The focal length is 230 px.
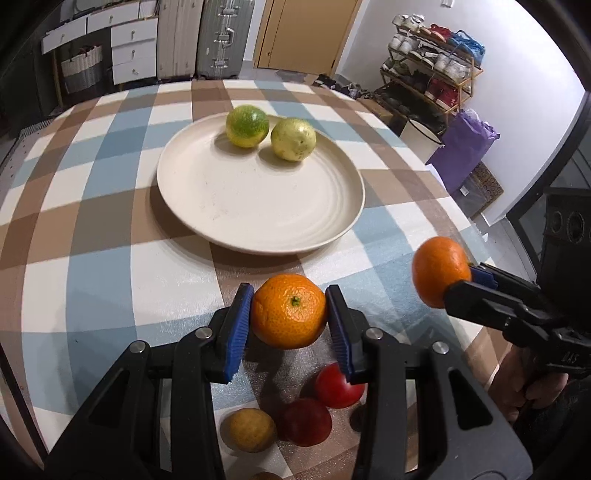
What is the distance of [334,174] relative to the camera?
0.888 ft

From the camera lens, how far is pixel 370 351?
2.71 inches

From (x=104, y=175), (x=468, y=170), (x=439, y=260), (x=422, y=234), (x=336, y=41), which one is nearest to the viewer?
(x=439, y=260)

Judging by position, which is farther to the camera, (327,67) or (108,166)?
(327,67)

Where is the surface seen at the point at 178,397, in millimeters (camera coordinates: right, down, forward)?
(-30, 46, 44)

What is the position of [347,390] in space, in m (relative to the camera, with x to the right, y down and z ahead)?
(0.035, 0.097, 0.110)

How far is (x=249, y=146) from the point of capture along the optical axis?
0.250 metres

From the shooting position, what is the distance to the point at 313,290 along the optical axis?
11.5 cm

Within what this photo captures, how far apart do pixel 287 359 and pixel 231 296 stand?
0.207ft

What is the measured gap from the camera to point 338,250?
214 millimetres

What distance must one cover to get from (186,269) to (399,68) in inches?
78.42

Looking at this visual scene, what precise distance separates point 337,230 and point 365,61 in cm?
268.4

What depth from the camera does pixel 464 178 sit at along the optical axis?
1.168m

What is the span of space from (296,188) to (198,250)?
0.123 m

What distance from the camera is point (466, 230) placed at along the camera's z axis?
0.310 m

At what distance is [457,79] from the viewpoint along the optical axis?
90.0 centimetres

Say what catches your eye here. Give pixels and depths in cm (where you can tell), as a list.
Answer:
- cream plate (251, 206): 21.3 cm
- yellow citrus (293, 139): 23.6 cm
- green-yellow citrus (246, 126): 23.2 cm
- yellowish fruit (252, 429)

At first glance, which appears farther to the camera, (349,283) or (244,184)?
(244,184)
